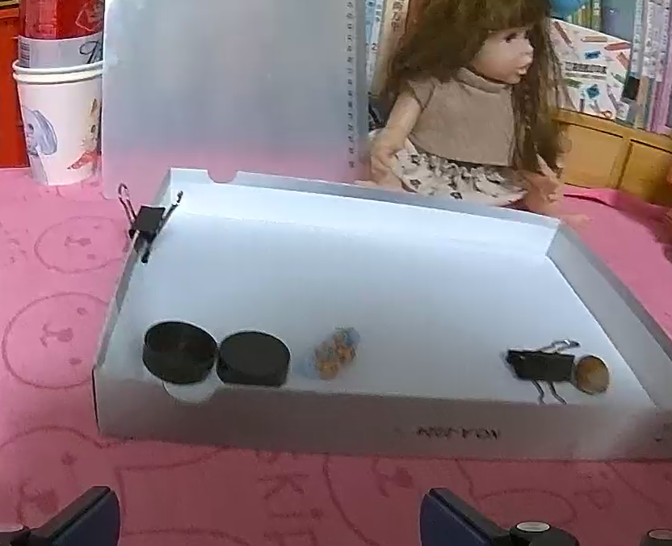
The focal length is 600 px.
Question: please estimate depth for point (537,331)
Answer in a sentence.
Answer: The camera is separated from point (537,331) by 35.8 centimeters.

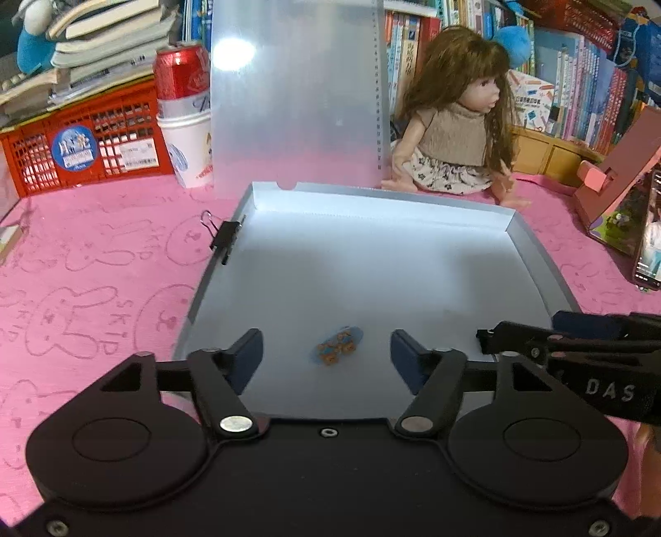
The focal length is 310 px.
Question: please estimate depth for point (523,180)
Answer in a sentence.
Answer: The camera is separated from point (523,180) by 46.4 centimeters.

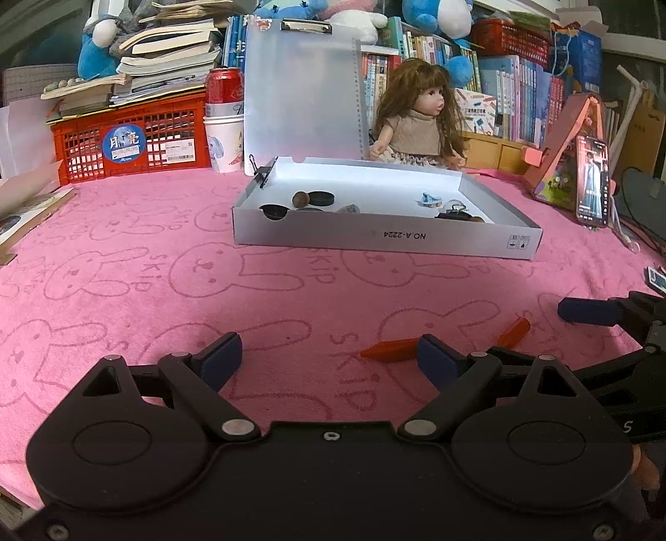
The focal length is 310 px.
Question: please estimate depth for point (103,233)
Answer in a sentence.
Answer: The camera is separated from point (103,233) by 27.6 centimeters.

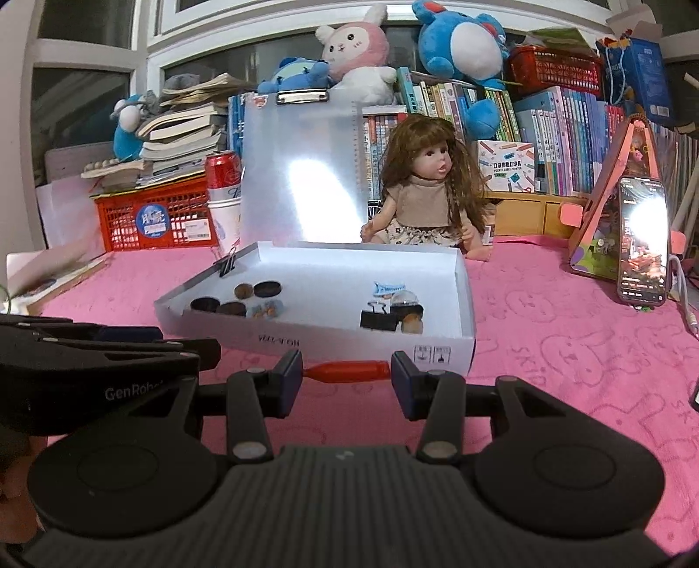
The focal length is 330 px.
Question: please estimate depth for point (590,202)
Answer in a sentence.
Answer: The camera is separated from point (590,202) by 40.1 centimeters.

